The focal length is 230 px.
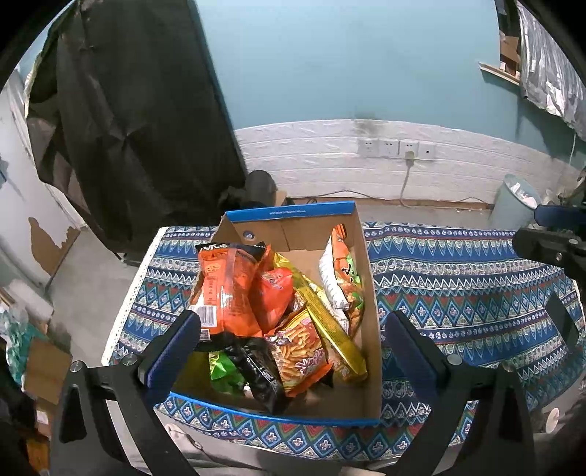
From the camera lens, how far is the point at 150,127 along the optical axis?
418 mm

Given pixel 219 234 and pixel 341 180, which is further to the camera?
pixel 341 180

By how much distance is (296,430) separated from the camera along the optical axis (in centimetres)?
21.8

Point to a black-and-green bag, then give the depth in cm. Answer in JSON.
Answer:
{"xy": [245, 370], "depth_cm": 21.6}

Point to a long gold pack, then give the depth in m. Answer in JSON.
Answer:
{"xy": [326, 319], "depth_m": 0.270}

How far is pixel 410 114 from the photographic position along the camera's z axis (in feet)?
2.07

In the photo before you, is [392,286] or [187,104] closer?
[392,286]

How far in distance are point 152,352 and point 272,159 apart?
0.93 meters

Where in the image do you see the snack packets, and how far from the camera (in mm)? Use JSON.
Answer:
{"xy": [278, 311], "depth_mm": 275}

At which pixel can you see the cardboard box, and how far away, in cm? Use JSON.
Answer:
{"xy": [372, 330], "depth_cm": 22.4}

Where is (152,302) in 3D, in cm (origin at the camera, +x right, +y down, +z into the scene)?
(-29.2, 11.8, 40.4)

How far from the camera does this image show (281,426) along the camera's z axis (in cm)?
22.5

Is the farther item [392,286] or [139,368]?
[392,286]

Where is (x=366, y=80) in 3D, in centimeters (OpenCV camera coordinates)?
(25.5, -56.1, 57.8)

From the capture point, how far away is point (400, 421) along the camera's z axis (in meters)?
0.20

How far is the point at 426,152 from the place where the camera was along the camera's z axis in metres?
0.73

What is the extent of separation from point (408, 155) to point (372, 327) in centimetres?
80.0

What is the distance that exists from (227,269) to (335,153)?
0.76m

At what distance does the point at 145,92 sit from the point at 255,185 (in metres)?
0.57

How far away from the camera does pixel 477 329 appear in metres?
0.26

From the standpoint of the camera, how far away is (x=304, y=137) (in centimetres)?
80.0
